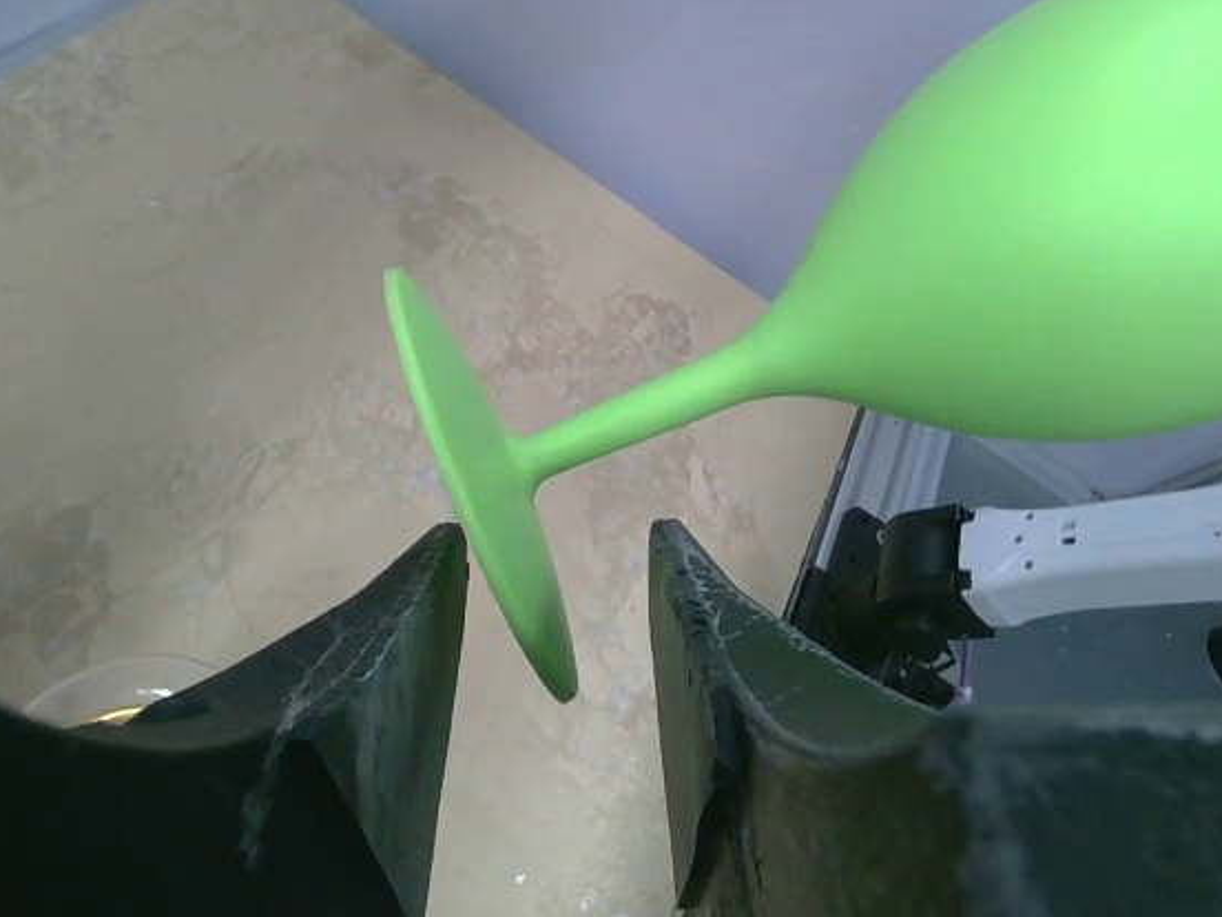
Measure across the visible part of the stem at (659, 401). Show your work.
Physical span ≈ 4.1 cm
Opposite edges: (526, 453), (757, 364)
Apparent span = √((757 - 526)² + (453 - 364)²) = 248 px
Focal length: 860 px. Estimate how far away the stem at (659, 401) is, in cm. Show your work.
Distance = focal length × physical span / apparent span = 860 × 4.1 / 248 = 14.2 cm
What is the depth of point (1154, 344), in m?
0.126
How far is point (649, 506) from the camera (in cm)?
66.4
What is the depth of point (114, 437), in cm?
53.3
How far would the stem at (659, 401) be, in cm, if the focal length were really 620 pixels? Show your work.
Distance = focal length × physical span / apparent span = 620 × 4.1 / 248 = 10.2 cm
